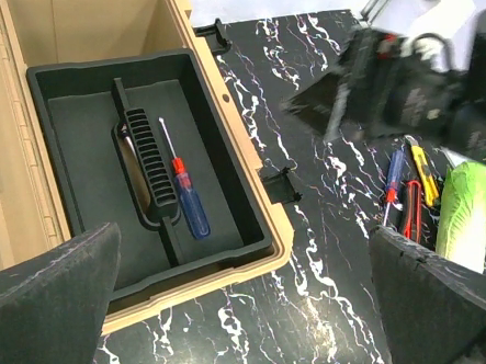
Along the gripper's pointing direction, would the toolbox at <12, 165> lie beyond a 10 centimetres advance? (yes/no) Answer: yes
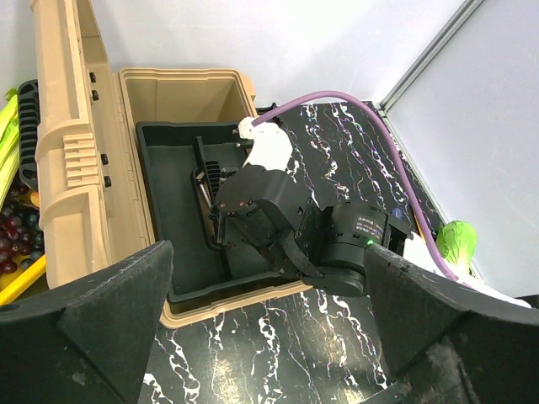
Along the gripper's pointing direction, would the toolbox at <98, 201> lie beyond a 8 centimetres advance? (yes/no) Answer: no
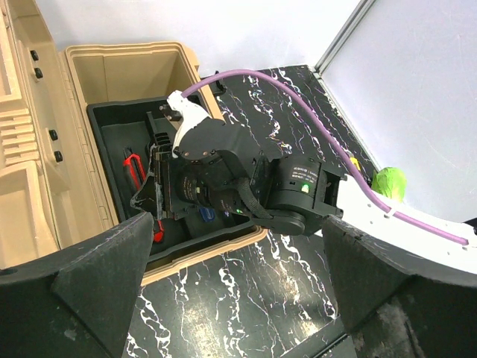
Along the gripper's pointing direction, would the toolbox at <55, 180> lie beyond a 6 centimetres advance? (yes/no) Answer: yes
